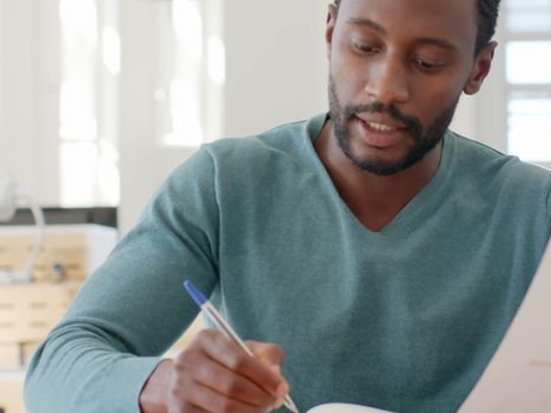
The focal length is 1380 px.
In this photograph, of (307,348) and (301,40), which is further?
(301,40)

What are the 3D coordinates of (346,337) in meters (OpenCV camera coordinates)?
(0.07, 0.13, 1.34)

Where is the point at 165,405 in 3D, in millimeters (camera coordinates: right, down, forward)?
(-85, 154, 1073)

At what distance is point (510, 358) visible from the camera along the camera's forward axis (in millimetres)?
976

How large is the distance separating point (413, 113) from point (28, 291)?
217 cm

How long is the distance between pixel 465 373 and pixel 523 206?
0.19 metres

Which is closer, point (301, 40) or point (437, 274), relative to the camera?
point (437, 274)

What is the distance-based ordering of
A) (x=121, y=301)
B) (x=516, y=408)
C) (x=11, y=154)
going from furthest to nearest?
(x=11, y=154), (x=121, y=301), (x=516, y=408)

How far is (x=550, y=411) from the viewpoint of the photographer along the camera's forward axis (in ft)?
3.39

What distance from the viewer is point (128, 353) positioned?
1260 millimetres

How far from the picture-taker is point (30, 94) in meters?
7.45

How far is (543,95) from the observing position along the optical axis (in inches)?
346

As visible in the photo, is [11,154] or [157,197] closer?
[157,197]

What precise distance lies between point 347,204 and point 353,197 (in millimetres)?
10

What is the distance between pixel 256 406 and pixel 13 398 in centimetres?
194

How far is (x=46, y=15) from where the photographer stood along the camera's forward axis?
24.5 ft

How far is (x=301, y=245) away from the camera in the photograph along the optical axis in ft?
4.53

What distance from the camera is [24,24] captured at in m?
7.43

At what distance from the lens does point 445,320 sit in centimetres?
134

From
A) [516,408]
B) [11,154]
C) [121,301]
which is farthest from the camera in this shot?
[11,154]

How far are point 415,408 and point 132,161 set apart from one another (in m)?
6.46

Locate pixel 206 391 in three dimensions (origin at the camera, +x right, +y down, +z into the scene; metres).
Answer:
(-0.05, 0.14, 1.02)

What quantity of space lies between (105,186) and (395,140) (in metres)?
6.39
